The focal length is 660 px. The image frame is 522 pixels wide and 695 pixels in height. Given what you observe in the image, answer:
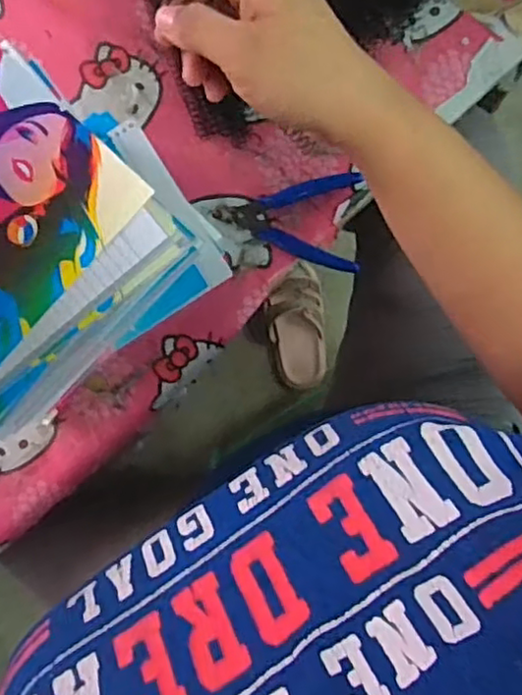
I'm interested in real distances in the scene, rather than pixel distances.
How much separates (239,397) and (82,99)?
76.6 cm

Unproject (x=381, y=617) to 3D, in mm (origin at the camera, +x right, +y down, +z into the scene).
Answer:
(46, 102, 244)

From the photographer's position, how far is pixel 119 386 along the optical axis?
1.877 ft

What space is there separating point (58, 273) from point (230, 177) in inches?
9.18

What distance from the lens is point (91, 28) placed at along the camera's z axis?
1.904 ft

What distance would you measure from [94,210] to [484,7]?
0.390 meters

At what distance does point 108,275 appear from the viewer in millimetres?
384

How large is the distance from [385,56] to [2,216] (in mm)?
357

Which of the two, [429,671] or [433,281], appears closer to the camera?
[429,671]

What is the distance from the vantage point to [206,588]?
0.947 feet

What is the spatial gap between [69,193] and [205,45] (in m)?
0.118

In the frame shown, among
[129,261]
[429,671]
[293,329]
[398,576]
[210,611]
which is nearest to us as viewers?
[429,671]

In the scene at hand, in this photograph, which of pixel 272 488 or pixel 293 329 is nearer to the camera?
pixel 272 488

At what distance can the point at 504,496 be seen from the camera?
0.879 ft

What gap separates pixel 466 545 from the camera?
25.1cm

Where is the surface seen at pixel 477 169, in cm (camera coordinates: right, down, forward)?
(11.1, -9.2, 33.7)

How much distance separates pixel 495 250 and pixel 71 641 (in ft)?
0.949

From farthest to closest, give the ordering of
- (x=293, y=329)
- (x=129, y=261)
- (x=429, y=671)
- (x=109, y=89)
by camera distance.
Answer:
(x=293, y=329) > (x=109, y=89) > (x=129, y=261) > (x=429, y=671)

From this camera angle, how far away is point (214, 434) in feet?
4.198

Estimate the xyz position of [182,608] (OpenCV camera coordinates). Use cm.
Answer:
(-3.4, 11.4, 28.6)

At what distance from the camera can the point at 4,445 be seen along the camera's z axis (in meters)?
0.584

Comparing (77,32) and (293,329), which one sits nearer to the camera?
(77,32)

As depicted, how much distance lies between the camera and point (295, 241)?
568 millimetres
